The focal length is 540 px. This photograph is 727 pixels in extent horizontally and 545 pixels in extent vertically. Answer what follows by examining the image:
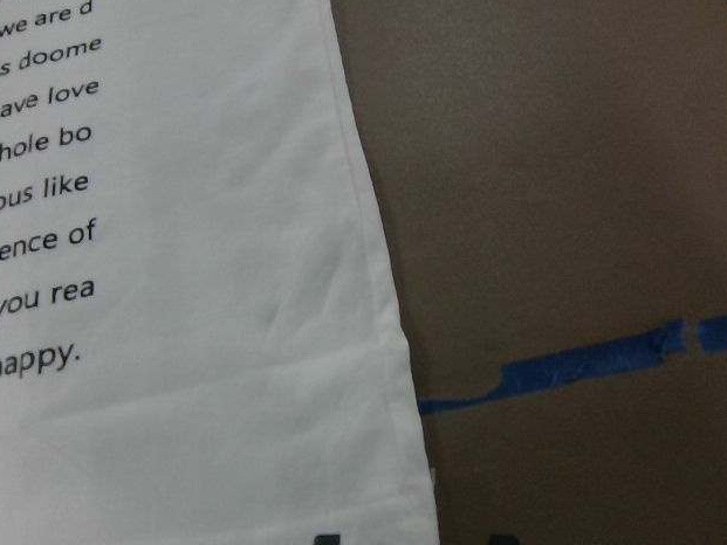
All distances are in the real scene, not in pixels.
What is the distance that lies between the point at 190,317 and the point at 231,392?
0.03 metres

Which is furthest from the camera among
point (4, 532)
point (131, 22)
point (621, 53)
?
point (131, 22)

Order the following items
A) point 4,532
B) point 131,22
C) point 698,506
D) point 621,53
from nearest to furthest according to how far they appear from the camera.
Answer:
1. point 698,506
2. point 4,532
3. point 621,53
4. point 131,22

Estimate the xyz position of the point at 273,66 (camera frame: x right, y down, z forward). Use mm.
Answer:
(-36, -82, 216)

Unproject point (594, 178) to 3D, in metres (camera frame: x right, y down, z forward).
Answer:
(0.078, -0.032, 0.182)

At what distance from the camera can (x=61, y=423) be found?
18.2cm

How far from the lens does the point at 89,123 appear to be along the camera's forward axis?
0.728 feet

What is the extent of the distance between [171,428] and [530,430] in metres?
0.11

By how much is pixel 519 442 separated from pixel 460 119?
11.3 cm

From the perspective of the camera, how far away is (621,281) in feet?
0.56

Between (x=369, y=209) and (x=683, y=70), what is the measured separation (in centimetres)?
12.2

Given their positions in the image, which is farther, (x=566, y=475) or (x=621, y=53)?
(x=621, y=53)

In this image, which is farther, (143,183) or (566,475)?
(143,183)

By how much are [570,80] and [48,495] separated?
0.747 ft

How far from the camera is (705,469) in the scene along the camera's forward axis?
0.15m

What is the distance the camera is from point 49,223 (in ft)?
0.69

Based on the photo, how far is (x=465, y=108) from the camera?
198 millimetres

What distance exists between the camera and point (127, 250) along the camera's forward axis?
0.20m

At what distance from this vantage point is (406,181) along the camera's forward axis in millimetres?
192

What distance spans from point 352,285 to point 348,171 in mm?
43

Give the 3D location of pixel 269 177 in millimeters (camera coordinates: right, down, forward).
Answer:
(-34, -35, 200)

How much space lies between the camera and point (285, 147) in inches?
7.98
